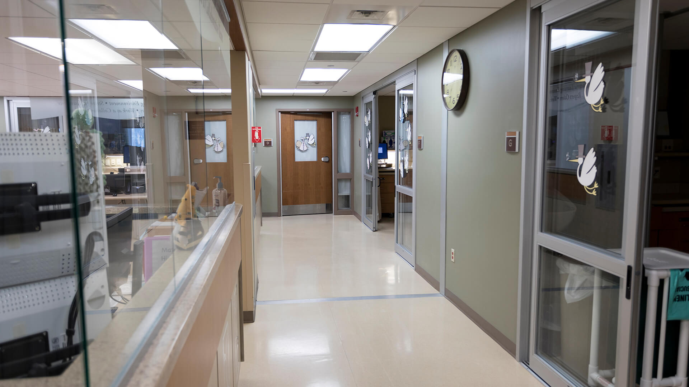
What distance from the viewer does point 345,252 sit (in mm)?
5969

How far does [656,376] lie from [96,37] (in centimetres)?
280

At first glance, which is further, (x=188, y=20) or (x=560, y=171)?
(x=560, y=171)

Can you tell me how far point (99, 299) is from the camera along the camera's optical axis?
746mm

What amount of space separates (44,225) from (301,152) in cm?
864

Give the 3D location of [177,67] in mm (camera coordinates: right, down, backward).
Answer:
(-613, -462, -1593)

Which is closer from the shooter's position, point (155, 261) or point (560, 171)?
point (155, 261)

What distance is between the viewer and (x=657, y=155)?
3.99m

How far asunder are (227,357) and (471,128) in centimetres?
259

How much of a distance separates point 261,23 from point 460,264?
104 inches

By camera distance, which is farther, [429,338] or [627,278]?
[429,338]

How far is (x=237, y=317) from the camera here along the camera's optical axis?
107 inches

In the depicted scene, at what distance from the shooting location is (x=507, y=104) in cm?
307

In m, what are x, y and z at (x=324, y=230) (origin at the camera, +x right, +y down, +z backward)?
(-0.34, 0.65, -7.50)

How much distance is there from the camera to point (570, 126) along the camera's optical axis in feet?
8.09

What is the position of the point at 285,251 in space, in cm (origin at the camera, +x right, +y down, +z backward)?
(-82, 81, -605)

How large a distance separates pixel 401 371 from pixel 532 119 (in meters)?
1.84

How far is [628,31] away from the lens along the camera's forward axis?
2.06m

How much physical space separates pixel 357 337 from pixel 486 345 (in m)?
0.95

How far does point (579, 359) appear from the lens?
246 cm

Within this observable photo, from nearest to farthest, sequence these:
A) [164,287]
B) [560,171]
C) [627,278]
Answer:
[164,287], [627,278], [560,171]

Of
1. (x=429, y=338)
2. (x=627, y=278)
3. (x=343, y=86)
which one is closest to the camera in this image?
(x=627, y=278)

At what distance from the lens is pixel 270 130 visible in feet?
29.2
